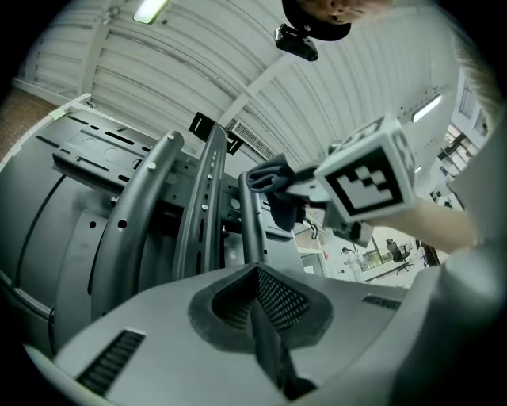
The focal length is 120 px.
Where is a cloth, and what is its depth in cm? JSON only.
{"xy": [270, 178], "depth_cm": 18.3}
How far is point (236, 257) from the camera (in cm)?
26.5
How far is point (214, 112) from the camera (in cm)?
123.3
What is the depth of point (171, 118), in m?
1.167
